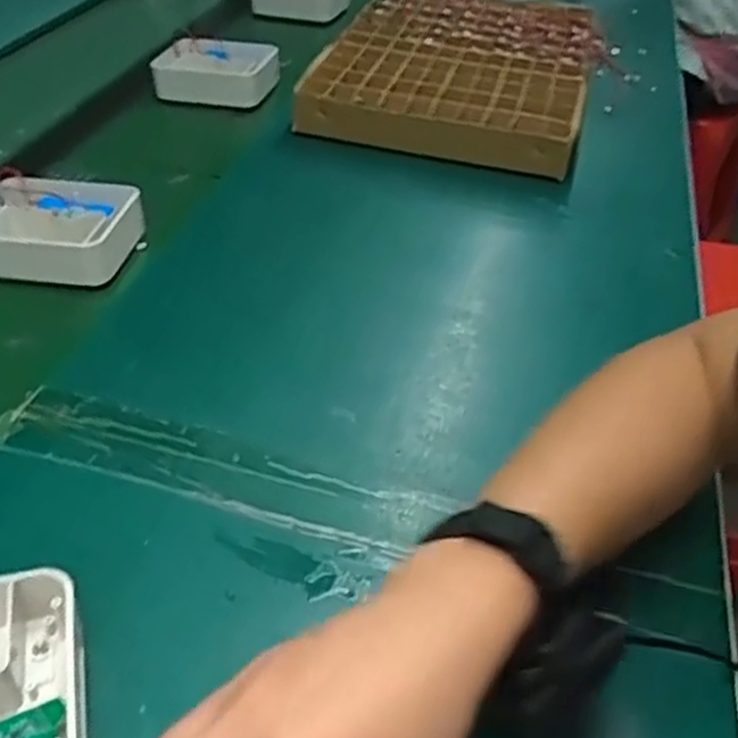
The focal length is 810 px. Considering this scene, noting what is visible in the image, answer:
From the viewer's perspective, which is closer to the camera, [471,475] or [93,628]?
[93,628]

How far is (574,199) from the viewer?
0.760m

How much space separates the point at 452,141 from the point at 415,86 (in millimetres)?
103

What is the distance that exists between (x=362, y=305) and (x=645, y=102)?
520 millimetres

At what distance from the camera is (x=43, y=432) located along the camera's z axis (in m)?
0.507

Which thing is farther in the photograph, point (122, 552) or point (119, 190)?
point (119, 190)

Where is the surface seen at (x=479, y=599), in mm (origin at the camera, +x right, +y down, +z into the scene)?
(43, 90, 320)

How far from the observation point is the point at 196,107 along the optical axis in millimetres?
893

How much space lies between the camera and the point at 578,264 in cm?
72.8

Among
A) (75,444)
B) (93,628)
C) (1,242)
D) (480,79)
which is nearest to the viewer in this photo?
(93,628)

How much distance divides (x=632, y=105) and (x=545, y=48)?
12.2cm

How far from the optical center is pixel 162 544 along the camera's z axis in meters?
0.455

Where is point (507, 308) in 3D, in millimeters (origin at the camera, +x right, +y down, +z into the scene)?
(111, -49, 648)

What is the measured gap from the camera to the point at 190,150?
874 mm

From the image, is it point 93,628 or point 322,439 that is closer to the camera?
point 93,628

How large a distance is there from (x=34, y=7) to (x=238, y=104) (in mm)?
403

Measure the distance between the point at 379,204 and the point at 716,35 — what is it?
1.069 meters

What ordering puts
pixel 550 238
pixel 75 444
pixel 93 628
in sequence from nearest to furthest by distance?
pixel 93 628 → pixel 75 444 → pixel 550 238

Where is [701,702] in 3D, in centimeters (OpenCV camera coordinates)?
(15.5, 15.5, 38.8)

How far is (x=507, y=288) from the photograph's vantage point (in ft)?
2.213

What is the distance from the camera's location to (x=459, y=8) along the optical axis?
102.0 cm

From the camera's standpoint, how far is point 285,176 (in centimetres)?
80.2

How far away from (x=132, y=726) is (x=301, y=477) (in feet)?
0.547
